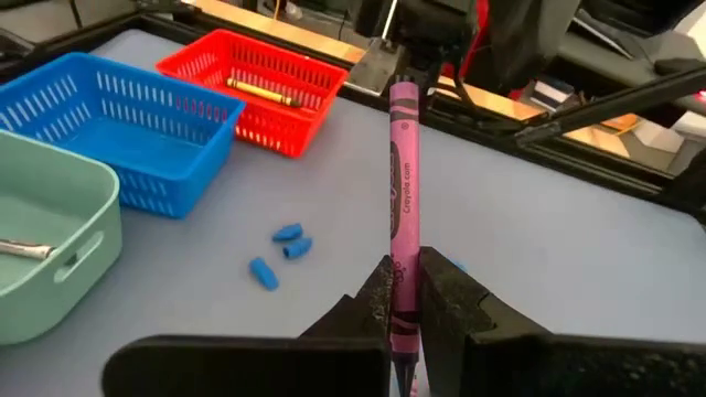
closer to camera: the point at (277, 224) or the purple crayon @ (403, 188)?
The purple crayon @ (403, 188)
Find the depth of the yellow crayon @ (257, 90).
0.404 meters
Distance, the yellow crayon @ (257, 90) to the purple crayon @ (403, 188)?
0.349 meters
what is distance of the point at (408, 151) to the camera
0.103 meters
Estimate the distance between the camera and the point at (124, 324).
0.213 meters
